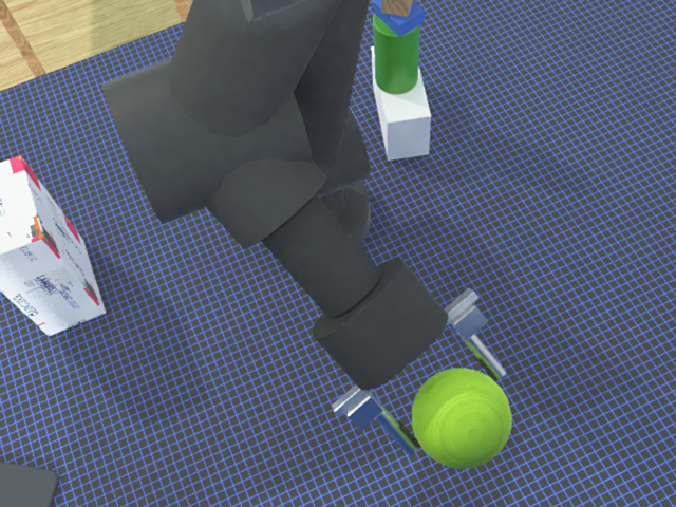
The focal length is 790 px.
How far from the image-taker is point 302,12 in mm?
378

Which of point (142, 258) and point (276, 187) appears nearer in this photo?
point (276, 187)

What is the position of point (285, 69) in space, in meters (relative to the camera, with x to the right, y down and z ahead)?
(-0.027, -0.096, 0.410)

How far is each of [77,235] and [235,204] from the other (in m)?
0.431

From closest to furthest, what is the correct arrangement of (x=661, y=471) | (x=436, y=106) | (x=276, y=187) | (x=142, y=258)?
(x=276, y=187), (x=661, y=471), (x=142, y=258), (x=436, y=106)

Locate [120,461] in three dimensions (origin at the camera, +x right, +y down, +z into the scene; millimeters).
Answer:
(-204, 195, 740)

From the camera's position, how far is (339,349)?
1.598 feet

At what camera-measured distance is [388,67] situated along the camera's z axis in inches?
31.28

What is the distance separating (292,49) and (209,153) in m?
0.080

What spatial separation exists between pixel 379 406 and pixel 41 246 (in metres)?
0.345

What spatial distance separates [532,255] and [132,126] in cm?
49.7

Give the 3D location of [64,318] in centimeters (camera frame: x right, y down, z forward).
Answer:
(-27.3, 6.5, 78.9)

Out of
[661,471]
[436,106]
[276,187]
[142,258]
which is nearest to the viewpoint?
[276,187]

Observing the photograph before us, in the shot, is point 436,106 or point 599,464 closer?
point 599,464

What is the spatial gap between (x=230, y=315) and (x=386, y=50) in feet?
1.006

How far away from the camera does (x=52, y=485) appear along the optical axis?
2.380ft

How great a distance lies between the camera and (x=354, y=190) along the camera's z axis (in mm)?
820

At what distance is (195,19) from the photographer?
1.319 ft

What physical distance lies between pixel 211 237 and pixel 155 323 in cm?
11.1

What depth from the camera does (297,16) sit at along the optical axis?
0.379 m

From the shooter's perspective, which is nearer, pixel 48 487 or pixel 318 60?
pixel 318 60

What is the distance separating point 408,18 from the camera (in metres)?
0.741

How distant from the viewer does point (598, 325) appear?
0.769m
